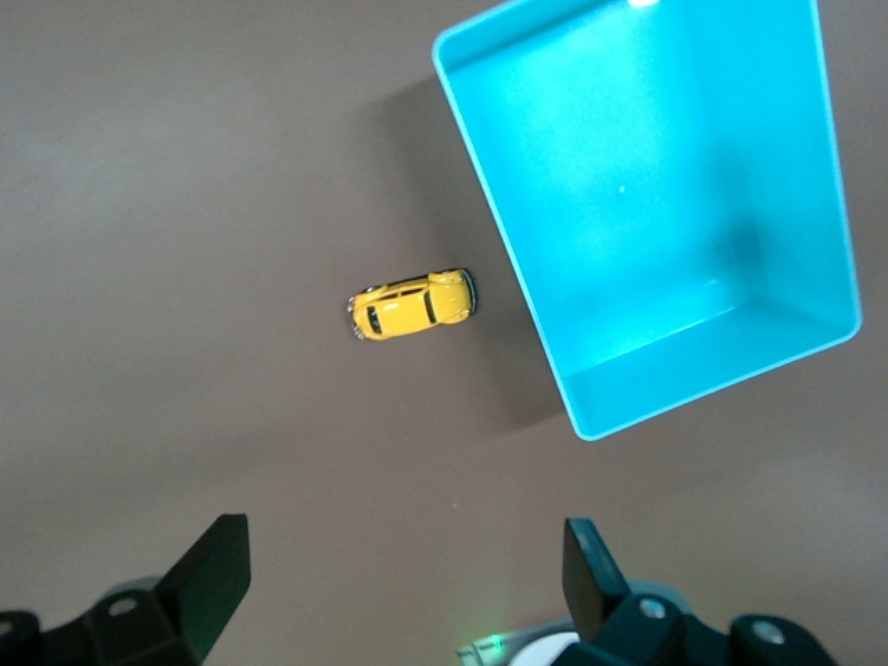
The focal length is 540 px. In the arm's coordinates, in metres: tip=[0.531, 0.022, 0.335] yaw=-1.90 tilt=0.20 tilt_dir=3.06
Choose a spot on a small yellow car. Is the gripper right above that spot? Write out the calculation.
Small yellow car: pixel (418, 304)
Where the gripper would land: (412, 294)
Offset right in the picture ≈ 0.004 m
Offset up in the picture ≈ -0.009 m
Picture right, in the arm's axes = (cos(yaw), sin(yaw)) = (cos(-1.90), sin(-1.90)) = (-0.323, -0.946)
Picture up, in the arm's axes = (-sin(yaw), cos(yaw)) = (0.946, -0.323)
Move = offset right * picture right + offset up * picture up = 0.004 * (-0.323, -0.946) + (-0.009) * (0.946, -0.323) = (-0.010, -0.001) m
Target = tip + move = (0.531, 0.022) + (-0.010, -0.001) = (0.521, 0.021) m
Length of the move = sqrt((-0.010)^2 + (-0.001)^2) = 0.010 m
Lined up (within 0.02 m)? 0.010 < 0.02, so yes
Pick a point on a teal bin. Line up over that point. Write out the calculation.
Teal bin: pixel (652, 139)
Where the gripper would land: (412, 294)
Offset right in the picture ≈ 0.212 m
Offset up in the picture ≈ 0.127 m
Picture right, in the arm's axes = (cos(yaw), sin(yaw)) = (cos(-1.90), sin(-1.90)) = (-0.323, -0.946)
Picture up, in the arm's axes = (-sin(yaw), cos(yaw)) = (0.946, -0.323)
Move = offset right * picture right + offset up * picture up = 0.212 * (-0.323, -0.946) + 0.127 * (0.946, -0.323) = (0.052, -0.242) m
Target = tip + move = (0.531, 0.022) + (0.052, -0.242) = (0.583, -0.220) m
Length of the move = sqrt(0.052^2 + (-0.242)^2) = 0.248 m
Lined up already (within 0.02 m)? 0.248 >= 0.02, so no
